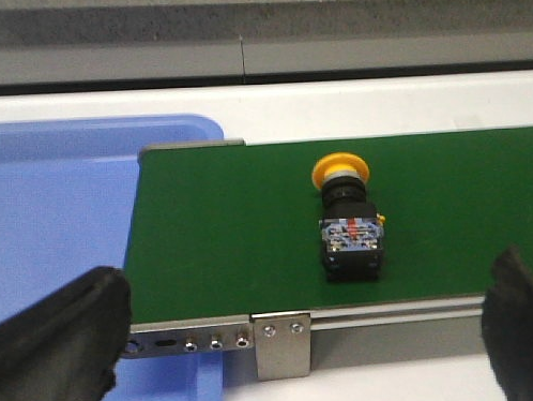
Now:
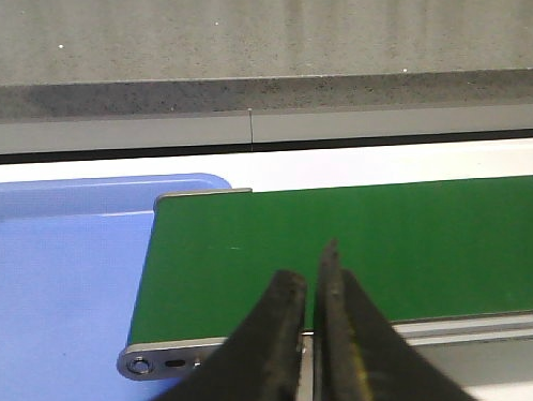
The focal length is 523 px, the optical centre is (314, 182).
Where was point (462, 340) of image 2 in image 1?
[467, 316]
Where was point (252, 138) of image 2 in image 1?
[243, 70]
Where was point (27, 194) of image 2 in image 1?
[1, 137]
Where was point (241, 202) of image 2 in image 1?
[232, 157]
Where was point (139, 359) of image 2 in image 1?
[128, 340]
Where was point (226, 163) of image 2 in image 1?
[216, 98]
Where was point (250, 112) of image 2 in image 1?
[242, 40]
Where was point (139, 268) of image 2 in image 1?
[127, 221]
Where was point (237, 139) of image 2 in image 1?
[227, 70]
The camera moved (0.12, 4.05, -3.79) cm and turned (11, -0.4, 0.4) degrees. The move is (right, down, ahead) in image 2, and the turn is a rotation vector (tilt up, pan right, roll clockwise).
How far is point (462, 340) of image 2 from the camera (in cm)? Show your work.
In image 1: (467, 316)
Lens distortion: small
Corrected for the turn = (467, 316) rotated by (-11, 0.4, -0.4) degrees = (484, 429)
Parallax in y = 429 - 340 = 89 px
Pixels from centre = 429 - 182 = 247 px
Depth = (focal length * move down - pixels from centre * move ahead) / parallax = (523 * 4.05 - 247 * (-3.79)) / 89 = (2118.15 - (-936.13)) / 89 = 3054.28 / 89 = 34.3 cm
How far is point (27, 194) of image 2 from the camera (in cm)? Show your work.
In image 1: (1, 137)
Lens distortion: small
Corrected for the turn = (1, 137) rotated by (-11, 0.4, -0.4) degrees = (5, 240)
Parallax in y = 240 - 194 = 46 px
Pixels from centre = 240 - 182 = 58 px
Depth = (focal length * move down - pixels from centre * move ahead) / parallax = (523 * 4.05 - 58 * (-3.79)) / 46 = (2118.15 - (-219.82)) / 46 = 2337.97 / 46 = 50.8 cm
